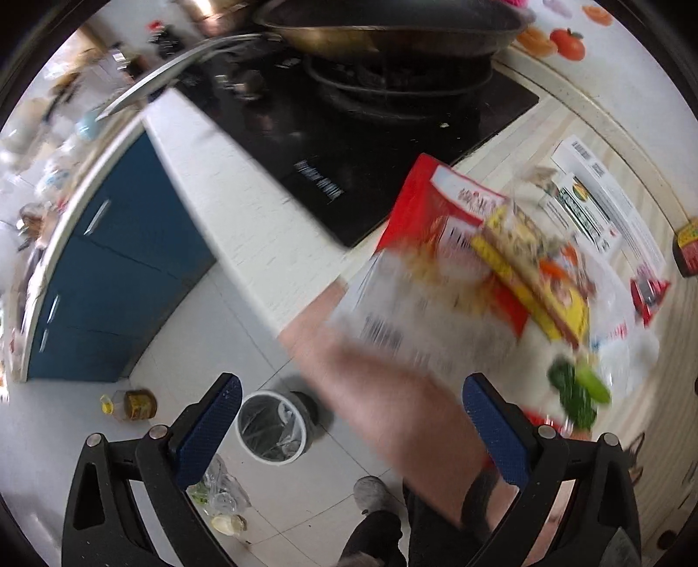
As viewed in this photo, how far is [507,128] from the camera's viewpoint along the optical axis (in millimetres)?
243

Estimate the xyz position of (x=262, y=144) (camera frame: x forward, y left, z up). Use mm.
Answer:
(284, 110, 192)

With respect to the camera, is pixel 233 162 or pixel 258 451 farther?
pixel 258 451

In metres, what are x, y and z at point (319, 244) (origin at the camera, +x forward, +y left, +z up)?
(0.244, 0.029, 0.048)

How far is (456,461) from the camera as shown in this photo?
186 millimetres

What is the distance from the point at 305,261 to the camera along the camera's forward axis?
0.243 m

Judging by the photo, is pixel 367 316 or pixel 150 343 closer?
pixel 367 316

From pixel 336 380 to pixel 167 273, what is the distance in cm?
105.1

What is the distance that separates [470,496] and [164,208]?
102.6 cm

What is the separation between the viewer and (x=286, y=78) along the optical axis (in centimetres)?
31.3

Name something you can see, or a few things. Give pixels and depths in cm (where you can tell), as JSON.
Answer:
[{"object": "floor", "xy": [62, 421]}, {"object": "stove", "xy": [349, 144], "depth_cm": 26.1}]

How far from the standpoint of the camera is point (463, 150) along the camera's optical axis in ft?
0.793

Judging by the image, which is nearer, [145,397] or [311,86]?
[311,86]

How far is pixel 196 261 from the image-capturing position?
3.351 ft

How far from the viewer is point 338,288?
0.233 metres

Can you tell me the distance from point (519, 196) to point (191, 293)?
134.1 cm

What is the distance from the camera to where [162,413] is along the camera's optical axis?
105.6 centimetres

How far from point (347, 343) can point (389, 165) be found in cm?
18.1
